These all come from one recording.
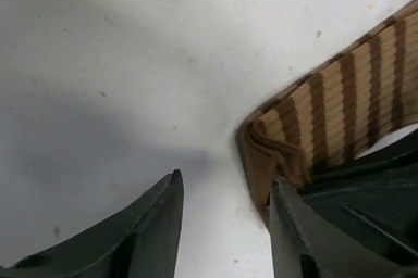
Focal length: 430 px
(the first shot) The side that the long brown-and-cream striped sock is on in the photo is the right.
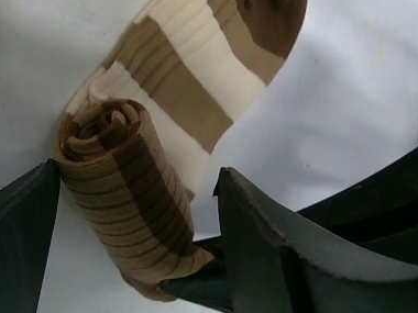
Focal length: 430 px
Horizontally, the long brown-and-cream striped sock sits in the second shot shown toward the left.
